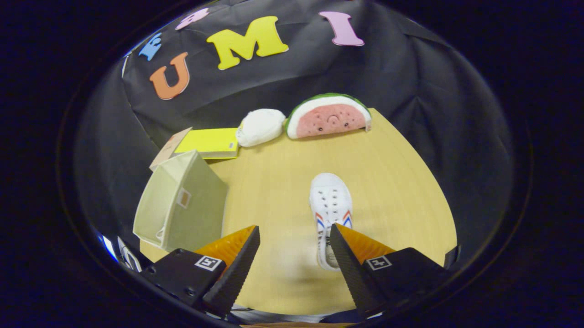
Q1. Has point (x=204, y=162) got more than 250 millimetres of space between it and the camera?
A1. yes

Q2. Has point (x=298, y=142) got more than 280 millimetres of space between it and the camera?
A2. yes

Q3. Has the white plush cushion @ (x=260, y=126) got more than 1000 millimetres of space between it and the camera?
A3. no

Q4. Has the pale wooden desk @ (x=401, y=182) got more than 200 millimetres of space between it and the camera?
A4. yes

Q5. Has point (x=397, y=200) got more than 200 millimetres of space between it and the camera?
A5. yes

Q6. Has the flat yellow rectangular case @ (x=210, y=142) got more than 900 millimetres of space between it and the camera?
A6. no

